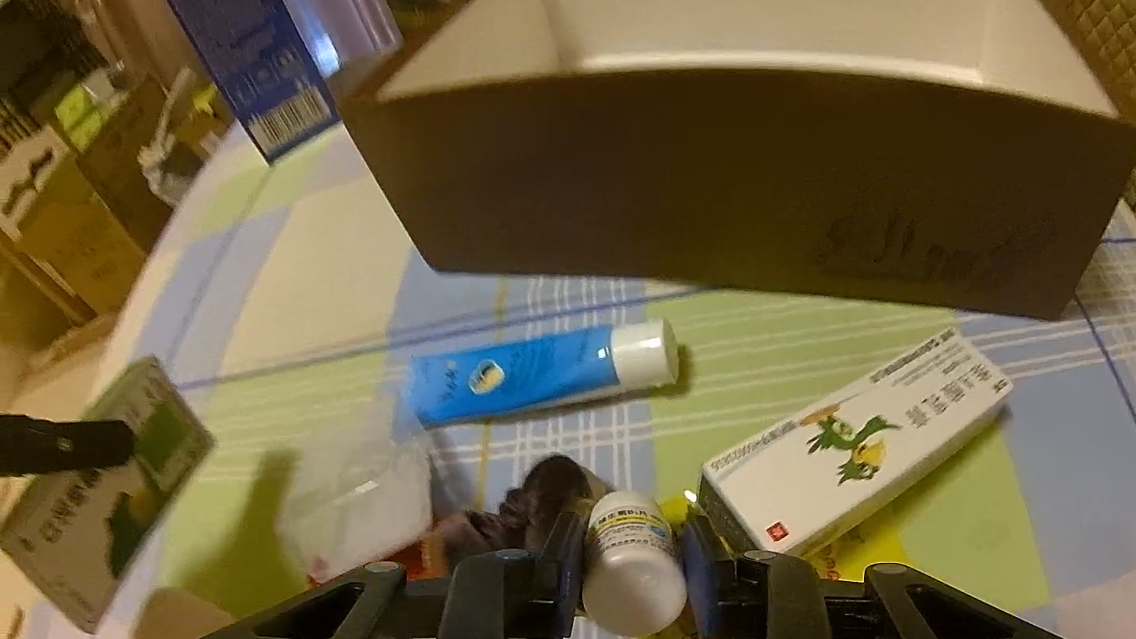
Operator: A robot reported the small white pill bottle seen at <633, 553> as the more distant object compared with the green bird. Was that report accurate?
Robot: No.
Operator: Scanning the image left to right, which of the green bird or the small white pill bottle seen at <633, 553> would the arm reach last?
Robot: The green bird.
Operator: On which side should I place a label so it sits over the green bird, right or left?
Robot: Right.
Operator: Suppose a cable pulls the small white pill bottle seen at <633, 553> and the blue tube toward the lens at the same speed. Does the small white pill bottle seen at <633, 553> arrive first?
Robot: Yes.
